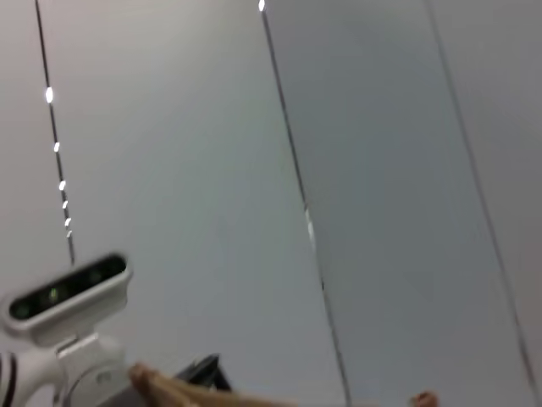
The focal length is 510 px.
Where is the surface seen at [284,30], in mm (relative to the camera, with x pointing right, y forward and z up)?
(14, 975, 329)

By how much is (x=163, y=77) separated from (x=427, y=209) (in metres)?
0.51

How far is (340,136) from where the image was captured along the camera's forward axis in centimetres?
85.7

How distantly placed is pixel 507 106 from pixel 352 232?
0.34 metres

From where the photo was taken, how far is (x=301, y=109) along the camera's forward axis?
3.115ft

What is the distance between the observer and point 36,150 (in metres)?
0.81

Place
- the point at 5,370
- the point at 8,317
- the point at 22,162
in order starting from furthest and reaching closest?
the point at 22,162, the point at 5,370, the point at 8,317

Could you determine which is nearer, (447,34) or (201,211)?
(447,34)

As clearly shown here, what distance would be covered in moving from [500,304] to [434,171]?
0.610 ft

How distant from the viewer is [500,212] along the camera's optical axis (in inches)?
23.83

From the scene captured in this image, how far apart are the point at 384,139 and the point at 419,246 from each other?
0.17m

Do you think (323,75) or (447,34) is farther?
(323,75)

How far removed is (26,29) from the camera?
837 mm

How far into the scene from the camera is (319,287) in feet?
3.11

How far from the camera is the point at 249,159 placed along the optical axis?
3.094 ft

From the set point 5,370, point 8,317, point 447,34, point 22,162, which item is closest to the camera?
point 8,317

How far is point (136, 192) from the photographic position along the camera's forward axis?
33.66 inches

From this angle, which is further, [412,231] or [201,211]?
[201,211]

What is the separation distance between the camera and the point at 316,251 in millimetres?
952

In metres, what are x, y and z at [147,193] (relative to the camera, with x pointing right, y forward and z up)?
(-0.216, 0.861, 0.018)

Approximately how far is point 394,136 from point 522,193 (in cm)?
21.9

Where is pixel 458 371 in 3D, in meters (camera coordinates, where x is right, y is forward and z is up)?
(0.243, 0.691, -0.223)

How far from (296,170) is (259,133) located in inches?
3.89
